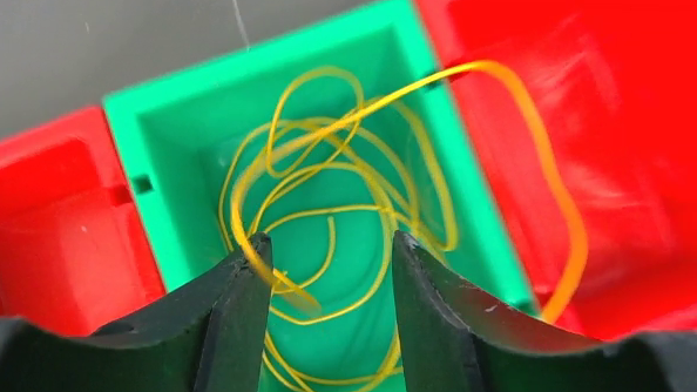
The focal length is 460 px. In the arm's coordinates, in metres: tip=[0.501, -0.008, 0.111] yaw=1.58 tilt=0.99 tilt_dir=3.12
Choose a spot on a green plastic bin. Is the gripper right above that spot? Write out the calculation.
Green plastic bin: at (178, 124)
Going straight down, the gripper lands at: (326, 243)
Gap right in the image ≈ -0.060 m
Gap up in the image ≈ 0.048 m
Image right, in the arm's axes = (cos(yaw), sin(yaw)) = (cos(1.58), sin(1.58)) = (-0.009, 1.000)
Image up, in the arm's axes = (-sin(yaw), cos(yaw)) = (-1.000, -0.009)
Move = gap right × image right + gap up × image up = -0.060 × (-0.009, 1.000) + 0.048 × (-1.000, -0.009) = (-0.047, -0.060) m
Target = tip + move = (0.501, -0.008) + (-0.047, -0.060) = (0.454, -0.068) m
Distance to move = √((-0.047)² + (-0.060)²) = 0.076 m
Lined up (within 0.02 m)? 0.076 ≥ 0.02, so no
